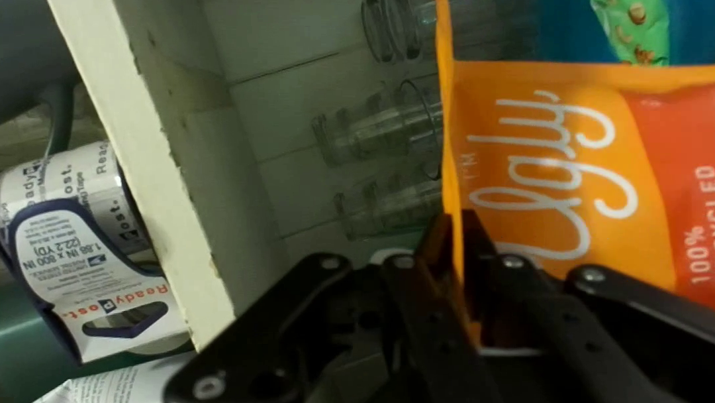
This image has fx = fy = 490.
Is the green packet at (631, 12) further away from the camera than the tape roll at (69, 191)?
yes
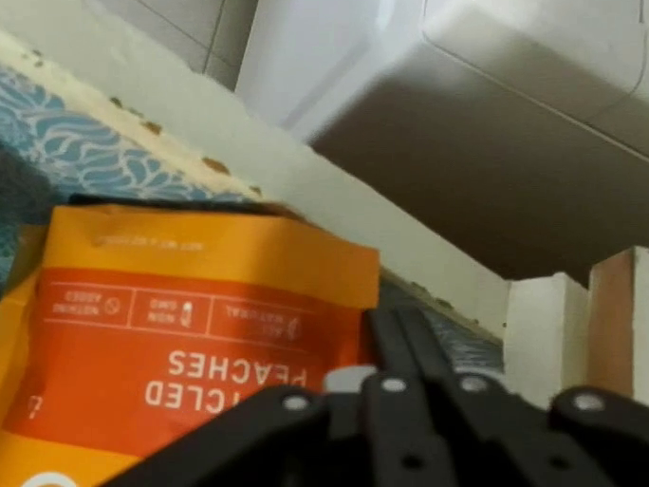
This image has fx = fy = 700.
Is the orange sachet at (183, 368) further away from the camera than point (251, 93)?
no
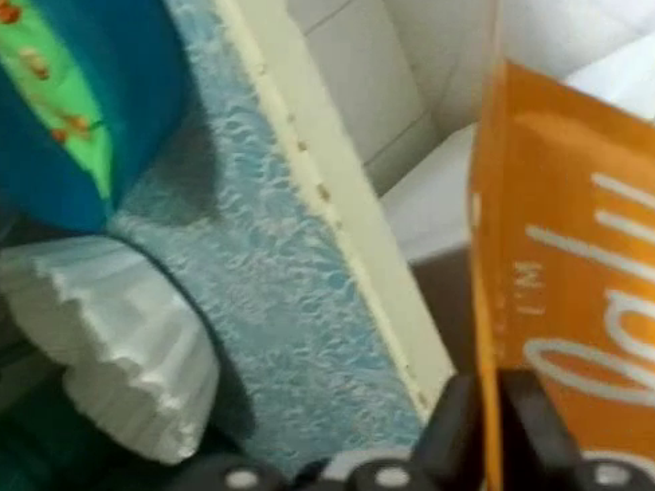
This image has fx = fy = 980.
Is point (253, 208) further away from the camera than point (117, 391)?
no
